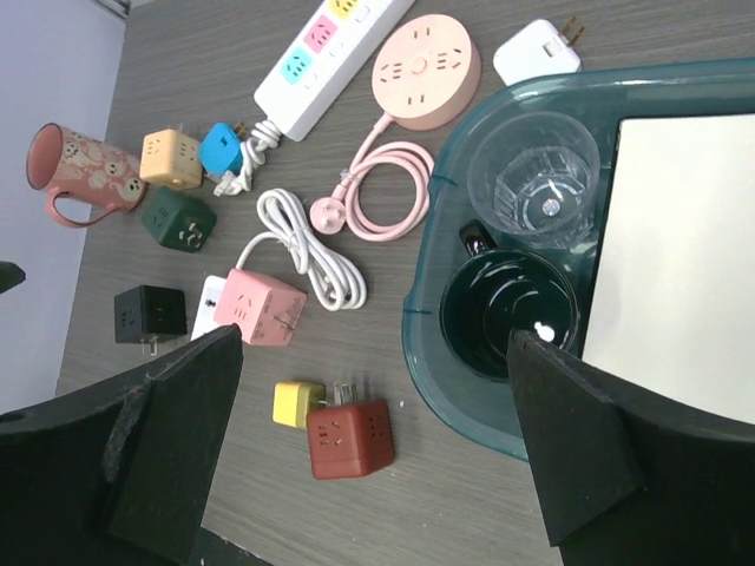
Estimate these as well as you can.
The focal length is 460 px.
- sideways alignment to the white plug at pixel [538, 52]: 5.3 in right
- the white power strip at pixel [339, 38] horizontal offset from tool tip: 1.6 in left
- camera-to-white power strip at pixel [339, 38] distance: 18.7 in
